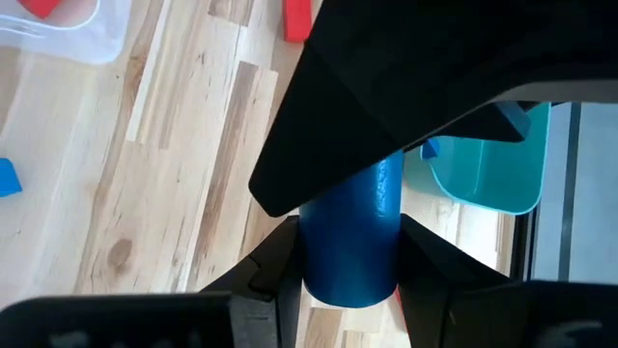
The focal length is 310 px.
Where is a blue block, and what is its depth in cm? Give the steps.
Position in the image: (10, 182)
Edge pixels: (11, 162), (11, 193)
Apparent span = 193 - 162 = 31 px
Actual span: about 2.8 cm
Depth = focal length * actual span / apparent span = 310 * 2.8 / 31 = 28.0 cm
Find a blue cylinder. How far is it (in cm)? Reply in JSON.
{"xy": [351, 218], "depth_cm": 7.8}
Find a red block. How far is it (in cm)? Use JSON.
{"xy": [299, 14], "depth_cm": 35.6}
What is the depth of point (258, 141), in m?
0.34
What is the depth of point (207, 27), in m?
0.34
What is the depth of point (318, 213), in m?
0.08
